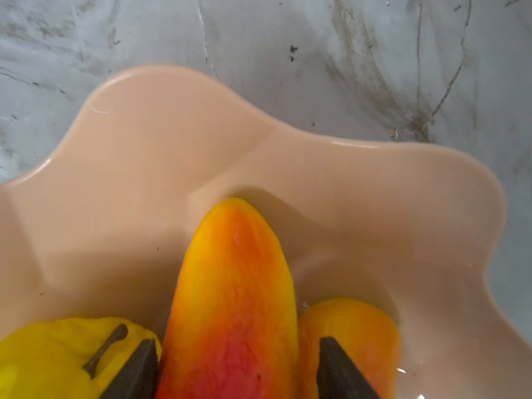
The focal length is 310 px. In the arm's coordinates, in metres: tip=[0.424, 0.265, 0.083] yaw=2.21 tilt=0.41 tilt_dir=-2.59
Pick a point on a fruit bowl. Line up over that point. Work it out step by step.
Fruit bowl: at (139, 131)
Where the gripper would land: (235, 354)
Offset right in the image ≈ -0.028 m
Offset up in the image ≈ 0.064 m
Image right, in the arm's axes = (cos(yaw), sin(yaw)) = (cos(2.21), sin(2.21)) = (-0.597, 0.803)
Image up, in the arm's axes = (-sin(yaw), cos(yaw)) = (-0.803, -0.597)
Move = offset right × image right + offset up × image up = -0.028 × (-0.597, 0.803) + 0.064 × (-0.803, -0.597) = (-0.035, -0.061) m
New position = tip + move = (0.424, 0.265) + (-0.035, -0.061) = (0.389, 0.204) m
Length of the move = √((-0.035)² + (-0.061)²) = 0.070 m
Lined up before moving (within 0.02 m)? 0.070 ≥ 0.02, so no
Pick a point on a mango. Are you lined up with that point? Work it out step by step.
Mango: at (235, 279)
Where the gripper would land: (235, 354)
Offset right in the image ≈ 0.000 m
Offset up in the image ≈ 0.022 m
Image right, in the arm's axes = (cos(yaw), sin(yaw)) = (cos(2.21), sin(2.21)) = (-0.597, 0.803)
Image up, in the arm's axes = (-sin(yaw), cos(yaw)) = (-0.803, -0.597)
Move = offset right × image right + offset up × image up = 0.000 × (-0.597, 0.803) + 0.022 × (-0.803, -0.597) = (-0.018, -0.013) m
New position = tip + move = (0.424, 0.265) + (-0.018, -0.013) = (0.406, 0.252) m
Length of the move = √((-0.018)² + (-0.013)²) = 0.022 m
Lined up (within 0.02 m)? 0.022 ≥ 0.02, so no
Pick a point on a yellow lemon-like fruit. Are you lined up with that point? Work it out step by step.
Yellow lemon-like fruit: at (30, 377)
Where the gripper would land: (235, 354)
Offset right in the image ≈ -0.062 m
Offset up in the image ≈ -0.005 m
Image right, in the arm's axes = (cos(yaw), sin(yaw)) = (cos(2.21), sin(2.21)) = (-0.597, 0.803)
Image up, in the arm's axes = (-sin(yaw), cos(yaw)) = (-0.803, -0.597)
Move = offset right × image right + offset up × image up = -0.062 × (-0.597, 0.803) + (-0.005) × (-0.803, -0.597) = (0.041, -0.047) m
New position = tip + move = (0.424, 0.265) + (0.041, -0.047) = (0.465, 0.218) m
Length of the move = √(0.041² + (-0.047)²) = 0.062 m
Lined up (within 0.02 m)? 0.062 ≥ 0.02, so no
